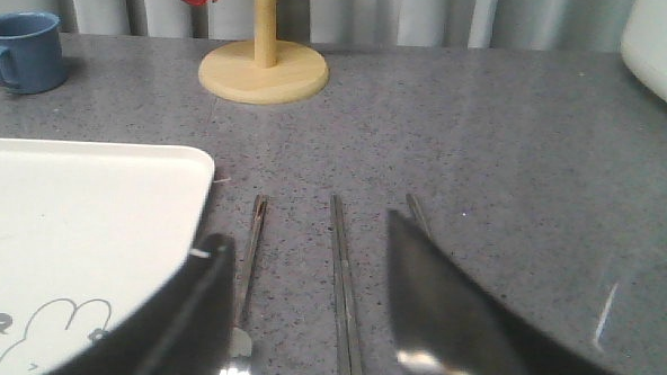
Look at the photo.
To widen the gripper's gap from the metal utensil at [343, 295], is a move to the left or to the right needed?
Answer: left
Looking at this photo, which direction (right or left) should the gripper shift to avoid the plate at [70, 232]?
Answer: right
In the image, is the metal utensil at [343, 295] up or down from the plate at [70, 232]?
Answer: down
